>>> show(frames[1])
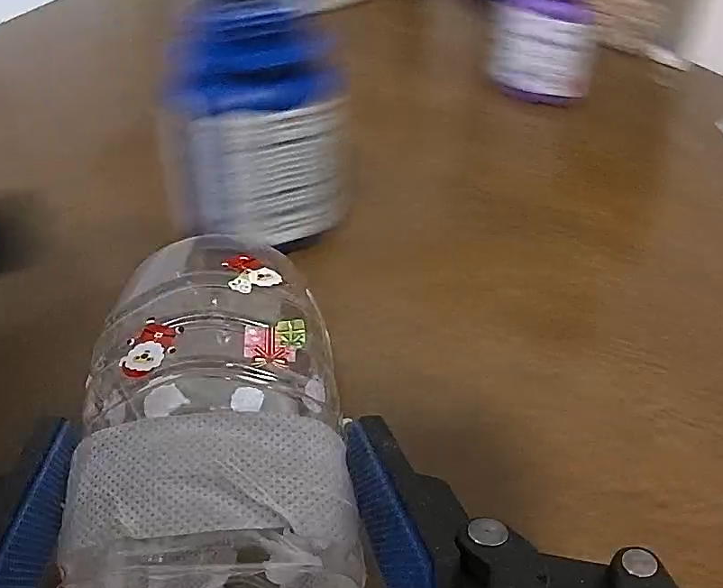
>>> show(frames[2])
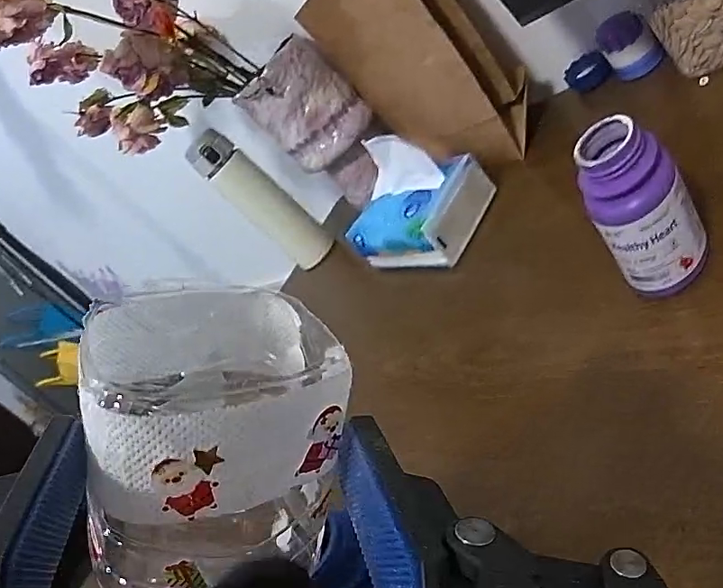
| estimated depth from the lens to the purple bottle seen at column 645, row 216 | 27.8 cm |
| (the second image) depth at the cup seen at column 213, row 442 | 10.2 cm |
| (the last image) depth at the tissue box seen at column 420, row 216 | 50.6 cm |
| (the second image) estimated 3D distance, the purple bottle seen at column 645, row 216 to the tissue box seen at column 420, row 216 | 25.3 cm |
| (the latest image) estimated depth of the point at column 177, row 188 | 118.4 cm |
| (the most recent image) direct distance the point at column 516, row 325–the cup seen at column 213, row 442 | 33.4 cm |
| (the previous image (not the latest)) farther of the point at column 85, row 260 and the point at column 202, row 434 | The point at column 85, row 260 |
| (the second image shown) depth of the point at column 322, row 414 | 11.3 cm |
